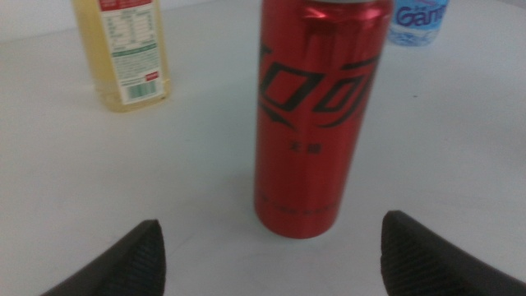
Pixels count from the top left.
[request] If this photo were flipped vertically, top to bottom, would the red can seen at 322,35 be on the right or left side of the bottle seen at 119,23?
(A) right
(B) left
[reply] A
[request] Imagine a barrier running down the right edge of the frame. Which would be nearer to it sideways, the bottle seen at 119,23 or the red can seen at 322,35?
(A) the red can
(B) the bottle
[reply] A
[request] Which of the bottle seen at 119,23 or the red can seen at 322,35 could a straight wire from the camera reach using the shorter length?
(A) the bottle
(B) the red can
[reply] B
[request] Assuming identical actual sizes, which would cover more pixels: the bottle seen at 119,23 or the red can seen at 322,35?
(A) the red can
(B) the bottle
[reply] A
